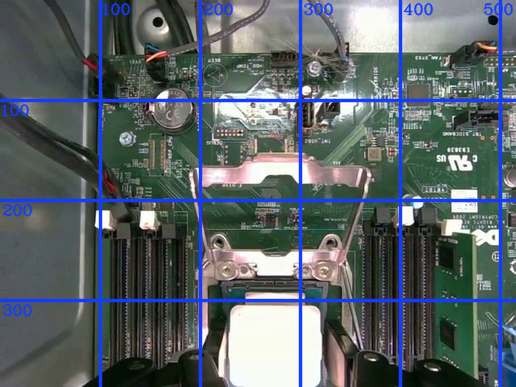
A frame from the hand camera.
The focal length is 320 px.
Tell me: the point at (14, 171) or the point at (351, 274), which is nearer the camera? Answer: the point at (14, 171)
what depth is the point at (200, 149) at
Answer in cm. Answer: 16.0 cm
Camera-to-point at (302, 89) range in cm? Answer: 15.1 cm
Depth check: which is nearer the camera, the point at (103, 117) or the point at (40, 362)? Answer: the point at (40, 362)
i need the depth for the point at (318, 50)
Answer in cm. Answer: 17.3 cm
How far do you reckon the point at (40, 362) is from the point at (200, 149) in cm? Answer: 11.3 cm
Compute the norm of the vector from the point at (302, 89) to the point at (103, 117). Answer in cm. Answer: 10.1 cm
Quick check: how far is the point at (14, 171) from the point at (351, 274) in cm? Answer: 14.7 cm
